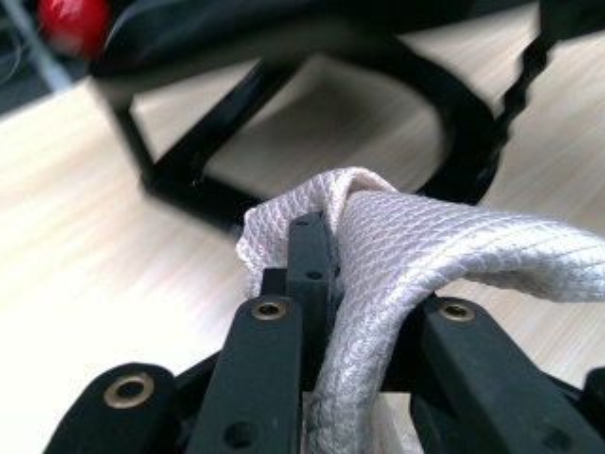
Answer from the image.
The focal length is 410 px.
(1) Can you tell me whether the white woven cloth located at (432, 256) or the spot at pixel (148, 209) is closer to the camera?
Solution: white woven cloth located at (432, 256)
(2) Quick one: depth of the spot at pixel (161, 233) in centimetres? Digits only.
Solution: 30.0
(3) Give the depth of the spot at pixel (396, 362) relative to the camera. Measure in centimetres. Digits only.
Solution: 7.9
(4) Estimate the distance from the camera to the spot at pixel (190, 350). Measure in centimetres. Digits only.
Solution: 24.9
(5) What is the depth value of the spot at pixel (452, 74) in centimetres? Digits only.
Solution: 37.5
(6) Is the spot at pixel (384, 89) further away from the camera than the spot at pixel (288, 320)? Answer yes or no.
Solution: Yes
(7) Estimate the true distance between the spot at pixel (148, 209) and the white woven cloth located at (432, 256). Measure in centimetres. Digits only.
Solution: 27.9
